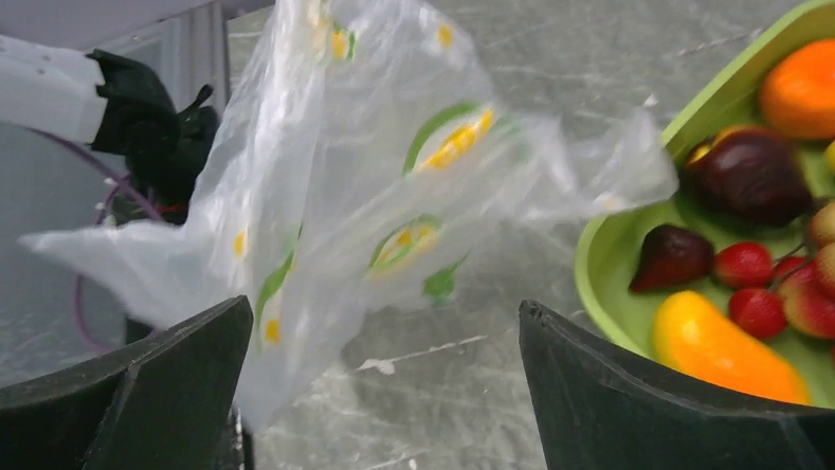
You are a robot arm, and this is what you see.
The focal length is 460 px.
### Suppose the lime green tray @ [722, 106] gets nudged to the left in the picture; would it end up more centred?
yes

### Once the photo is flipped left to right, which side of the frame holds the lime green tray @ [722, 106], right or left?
left

